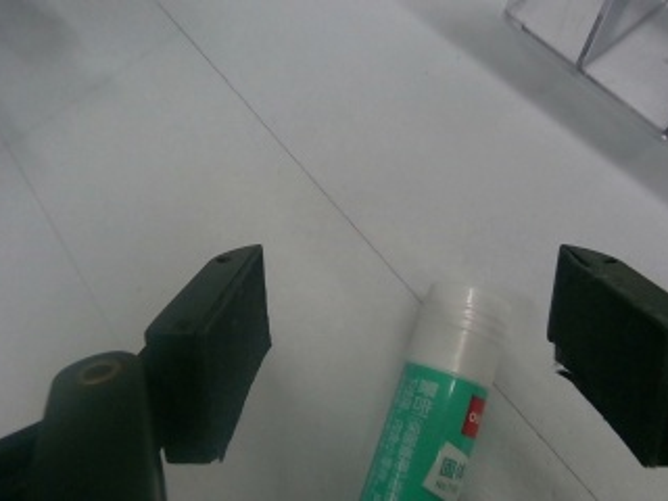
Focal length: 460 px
Question: So how far away from us is the spot at pixel [593, 422] in this picture? Give it in centimetres.
Answer: 13.2 cm

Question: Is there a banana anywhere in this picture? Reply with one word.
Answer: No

Question: Distance of the glue stick at [445, 401] from camera < 9 cm? Return a boolean.
Answer: False

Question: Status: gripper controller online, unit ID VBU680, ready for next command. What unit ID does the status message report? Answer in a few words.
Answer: Unit ID VBU680

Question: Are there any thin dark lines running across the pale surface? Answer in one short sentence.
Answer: Yes, thin dark lines run across the pale surface.

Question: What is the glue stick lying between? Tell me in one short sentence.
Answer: The glue stick is between the two black gripper fingers.

